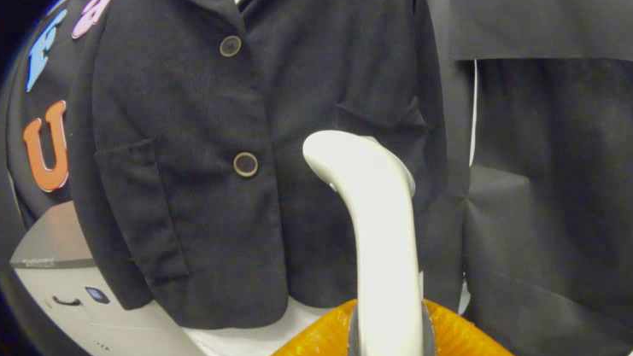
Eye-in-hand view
Looking through the camera, pixel (489,8) is about 50 centimetres away.
The dark jacket at (249,120) appears at a camera distance of 23 centimetres.
The camera depth at pixel (357,93) is 24 centimetres.
Between pixel (554,39) and pixel (243,8), the one that comes first in depth is pixel (243,8).
In the comparison between pixel (333,64) and pixel (310,274), the closer to the camera is pixel (333,64).
